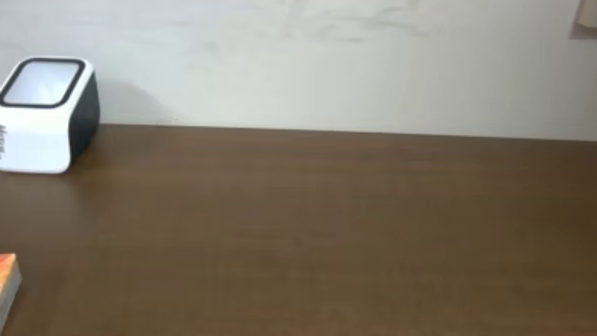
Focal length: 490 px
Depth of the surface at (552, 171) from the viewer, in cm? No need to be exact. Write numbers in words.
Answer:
fifty-six centimetres
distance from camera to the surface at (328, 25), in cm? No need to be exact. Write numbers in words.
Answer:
fifty-eight centimetres
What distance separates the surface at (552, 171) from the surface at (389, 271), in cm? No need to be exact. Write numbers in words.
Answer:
twenty-nine centimetres
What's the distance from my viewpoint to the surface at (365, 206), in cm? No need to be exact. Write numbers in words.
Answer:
forty-seven centimetres
